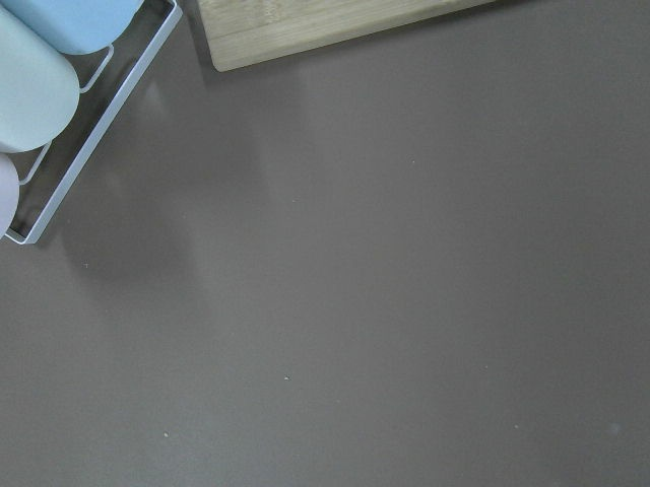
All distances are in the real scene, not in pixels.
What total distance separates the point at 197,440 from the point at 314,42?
0.331m

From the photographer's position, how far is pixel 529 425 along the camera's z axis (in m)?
0.378

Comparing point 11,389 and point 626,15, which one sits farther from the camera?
point 11,389

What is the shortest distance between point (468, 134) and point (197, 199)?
22.2 centimetres

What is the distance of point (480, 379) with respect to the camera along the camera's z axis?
378 mm

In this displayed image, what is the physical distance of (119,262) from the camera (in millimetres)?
384

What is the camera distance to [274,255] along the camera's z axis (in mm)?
380

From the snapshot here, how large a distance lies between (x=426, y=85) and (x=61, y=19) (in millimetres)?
252

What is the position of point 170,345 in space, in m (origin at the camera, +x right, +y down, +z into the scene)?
(-0.127, 0.081, 0.385)

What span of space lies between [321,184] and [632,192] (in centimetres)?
24.4

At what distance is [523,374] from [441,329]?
0.075 m

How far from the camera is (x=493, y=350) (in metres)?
0.377

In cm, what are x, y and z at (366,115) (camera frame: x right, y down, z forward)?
(3.2, -10.4, 37.4)

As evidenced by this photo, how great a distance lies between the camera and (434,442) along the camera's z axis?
381 mm

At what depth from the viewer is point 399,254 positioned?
1.237ft

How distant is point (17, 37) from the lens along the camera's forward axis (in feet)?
0.848

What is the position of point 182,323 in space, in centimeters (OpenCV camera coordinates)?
(-11.6, 6.3, 38.4)

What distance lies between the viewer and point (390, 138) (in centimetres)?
37.4

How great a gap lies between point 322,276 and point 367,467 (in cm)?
15.9
